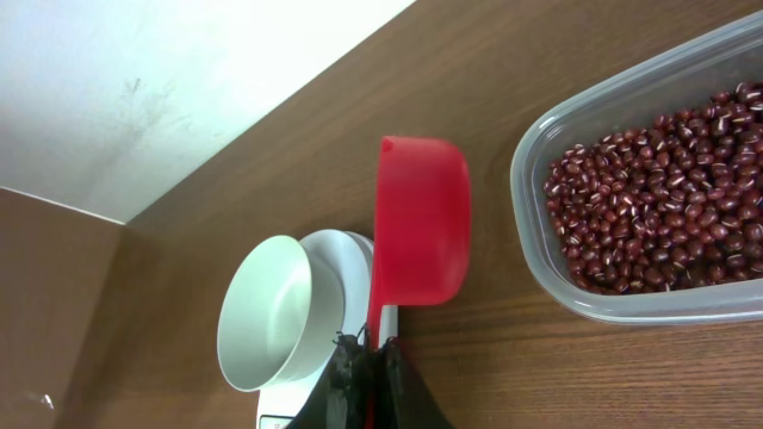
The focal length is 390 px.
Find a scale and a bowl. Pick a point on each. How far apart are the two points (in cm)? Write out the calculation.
Scale: at (340, 248), depth ≈ 33.7 cm
Bowl: at (281, 315), depth ≈ 35.2 cm
Gap across the image ≈ 8.3 cm
Depth gap = 35.2 - 33.7 = 1.5 cm
Total distance = √(gap across the image² + depth gap²) = √(8.3² + 1.5²) = 8.4 cm
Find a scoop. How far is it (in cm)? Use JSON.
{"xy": [422, 228], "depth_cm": 9.2}
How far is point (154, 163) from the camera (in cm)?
77.4
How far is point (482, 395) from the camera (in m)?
0.25
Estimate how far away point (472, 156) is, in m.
0.33
